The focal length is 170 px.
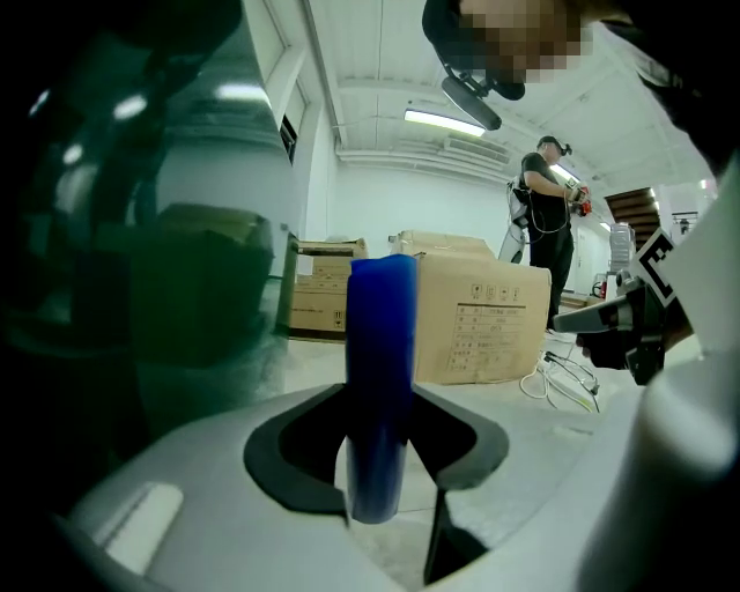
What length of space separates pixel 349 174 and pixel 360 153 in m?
0.448

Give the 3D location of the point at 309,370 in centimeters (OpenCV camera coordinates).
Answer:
(-23.6, 27.6, 61.5)

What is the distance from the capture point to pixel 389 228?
116.69 inches

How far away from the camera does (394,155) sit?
2.437 metres

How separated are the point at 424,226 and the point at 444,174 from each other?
117.8 cm

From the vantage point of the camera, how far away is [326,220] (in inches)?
90.01

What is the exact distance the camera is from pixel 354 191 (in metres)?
2.855

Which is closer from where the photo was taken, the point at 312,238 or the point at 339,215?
the point at 312,238

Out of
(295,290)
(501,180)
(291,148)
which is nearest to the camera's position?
(295,290)

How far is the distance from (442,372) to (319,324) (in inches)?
24.28

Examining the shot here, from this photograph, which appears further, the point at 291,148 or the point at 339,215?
the point at 339,215

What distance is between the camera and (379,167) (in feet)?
9.201

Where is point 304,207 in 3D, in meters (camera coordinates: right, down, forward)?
(-0.676, -0.919, 1.591)

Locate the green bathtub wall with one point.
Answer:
(174,289)

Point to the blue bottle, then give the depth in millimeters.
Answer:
(380, 380), 77 millimeters

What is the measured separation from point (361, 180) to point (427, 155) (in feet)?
4.082

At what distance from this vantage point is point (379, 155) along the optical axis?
2.465 metres

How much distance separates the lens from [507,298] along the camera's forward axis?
48.2 cm

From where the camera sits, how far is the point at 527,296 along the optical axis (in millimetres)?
479
